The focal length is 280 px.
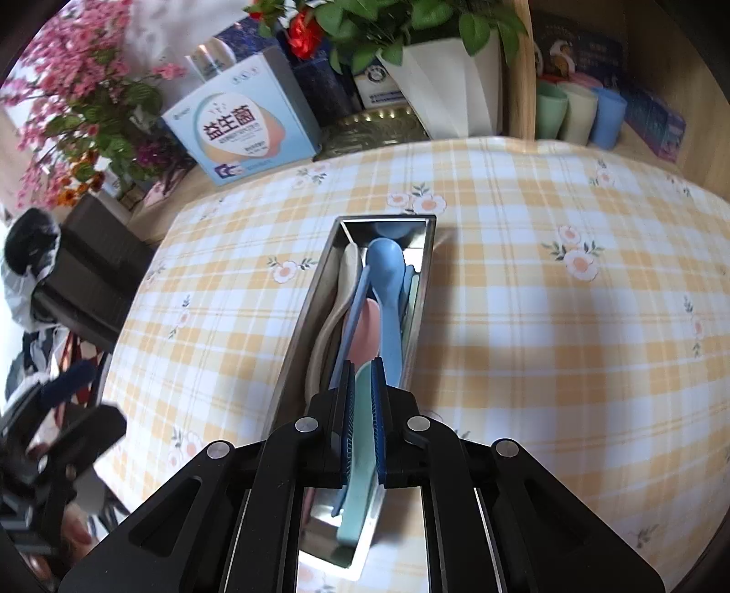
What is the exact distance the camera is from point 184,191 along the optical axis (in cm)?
66.1

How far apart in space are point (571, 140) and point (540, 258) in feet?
0.943

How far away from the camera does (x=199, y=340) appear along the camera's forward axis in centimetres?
30.2

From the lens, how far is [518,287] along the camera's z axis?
0.219 meters

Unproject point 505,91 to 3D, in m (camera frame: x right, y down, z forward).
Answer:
(0.205, -0.300, 0.274)

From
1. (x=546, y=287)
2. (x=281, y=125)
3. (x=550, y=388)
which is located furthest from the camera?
(x=281, y=125)

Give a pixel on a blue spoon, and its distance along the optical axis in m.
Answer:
[386,274], 0.247 m

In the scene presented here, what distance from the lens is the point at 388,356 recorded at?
0.190 meters

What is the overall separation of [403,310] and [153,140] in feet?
3.061

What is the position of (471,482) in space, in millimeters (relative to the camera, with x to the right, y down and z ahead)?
(27, 43, 54)

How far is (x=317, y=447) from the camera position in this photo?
71mm

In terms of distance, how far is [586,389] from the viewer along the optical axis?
0.159m

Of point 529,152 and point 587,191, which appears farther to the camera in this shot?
point 529,152

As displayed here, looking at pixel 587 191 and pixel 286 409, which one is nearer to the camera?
pixel 286 409

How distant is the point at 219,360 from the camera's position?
27.7cm

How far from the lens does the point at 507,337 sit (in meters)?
0.203

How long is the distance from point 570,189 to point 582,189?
19 mm

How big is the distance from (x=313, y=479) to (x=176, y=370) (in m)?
0.318
